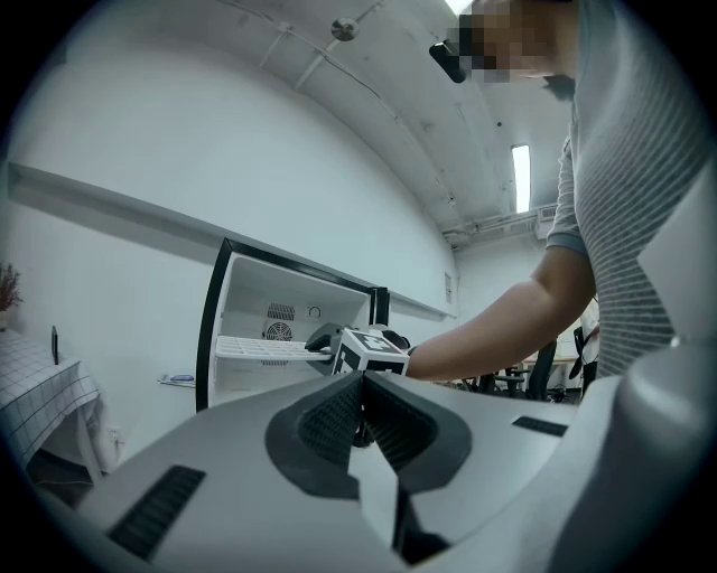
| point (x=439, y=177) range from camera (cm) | 182 |
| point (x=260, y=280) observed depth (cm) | 38 |
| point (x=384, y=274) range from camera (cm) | 150 |
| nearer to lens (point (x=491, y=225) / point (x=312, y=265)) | point (x=312, y=265) |
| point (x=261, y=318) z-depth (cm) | 46 |
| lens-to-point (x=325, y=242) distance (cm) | 107 |
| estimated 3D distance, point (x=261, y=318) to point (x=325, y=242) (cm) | 73 |
